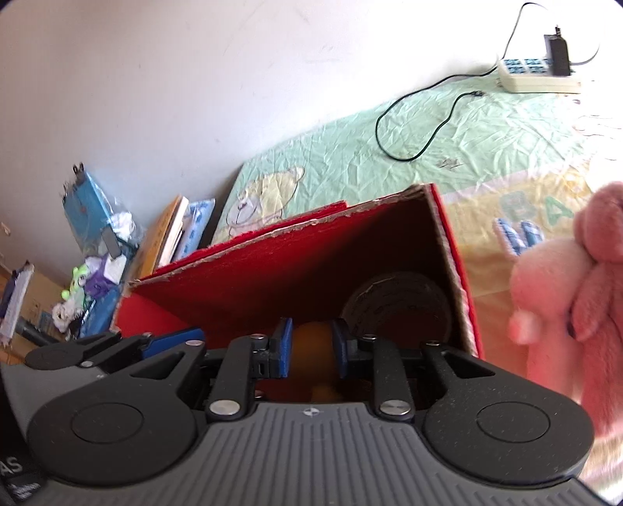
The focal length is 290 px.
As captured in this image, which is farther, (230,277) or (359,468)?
(230,277)

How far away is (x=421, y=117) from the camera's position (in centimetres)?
40.8

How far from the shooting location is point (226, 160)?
0.619 metres

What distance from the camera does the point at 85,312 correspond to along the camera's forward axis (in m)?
0.664

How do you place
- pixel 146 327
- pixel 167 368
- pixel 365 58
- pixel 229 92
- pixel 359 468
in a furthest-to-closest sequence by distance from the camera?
1. pixel 229 92
2. pixel 365 58
3. pixel 146 327
4. pixel 167 368
5. pixel 359 468

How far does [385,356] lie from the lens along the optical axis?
8.1 centimetres

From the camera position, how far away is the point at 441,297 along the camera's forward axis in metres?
0.177

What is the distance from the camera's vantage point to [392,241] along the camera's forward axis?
18.1 centimetres

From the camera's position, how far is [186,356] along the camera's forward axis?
0.076m

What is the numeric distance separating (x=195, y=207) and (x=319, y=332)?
48.5 centimetres

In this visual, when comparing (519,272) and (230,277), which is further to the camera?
(230,277)

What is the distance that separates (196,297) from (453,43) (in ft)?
1.873

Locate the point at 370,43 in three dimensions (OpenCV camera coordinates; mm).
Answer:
(100, -369, 403)

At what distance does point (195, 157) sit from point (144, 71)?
24.4cm

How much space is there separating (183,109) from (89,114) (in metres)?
0.283

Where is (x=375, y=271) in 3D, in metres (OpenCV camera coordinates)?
(0.045, 0.013, 0.208)

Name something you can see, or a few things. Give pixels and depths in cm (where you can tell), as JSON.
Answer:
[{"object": "ball", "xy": [311, 342], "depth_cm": 20.9}, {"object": "pink plush toy", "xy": [564, 292]}, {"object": "tape roll", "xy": [397, 300], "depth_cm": 22.6}]

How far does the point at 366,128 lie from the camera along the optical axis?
462 millimetres
